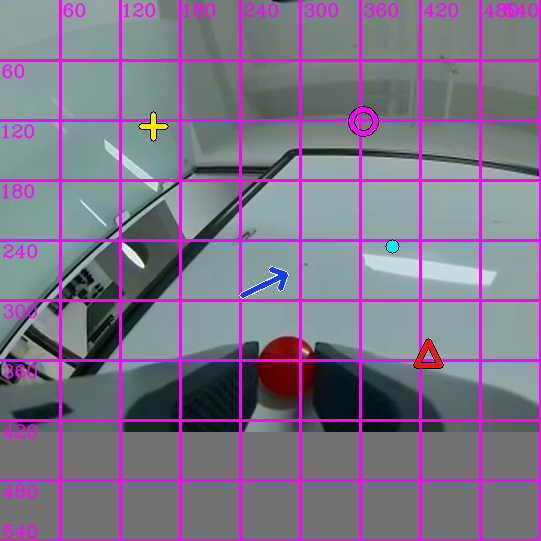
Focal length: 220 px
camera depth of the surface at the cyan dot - 15.6 cm.
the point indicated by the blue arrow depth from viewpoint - 15.9 cm.
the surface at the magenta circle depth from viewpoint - 161.9 cm.
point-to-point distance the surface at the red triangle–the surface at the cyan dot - 8.5 cm.
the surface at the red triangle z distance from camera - 8.7 cm.
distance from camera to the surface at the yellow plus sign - 116.5 cm.
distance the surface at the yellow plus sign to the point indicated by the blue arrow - 133.7 cm.
